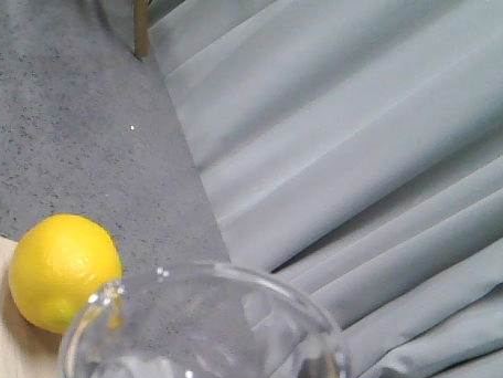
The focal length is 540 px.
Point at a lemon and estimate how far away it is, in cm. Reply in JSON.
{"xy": [66, 256], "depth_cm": 30.6}
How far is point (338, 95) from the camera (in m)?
0.708
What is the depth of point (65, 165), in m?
0.496
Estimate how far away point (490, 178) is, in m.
0.536
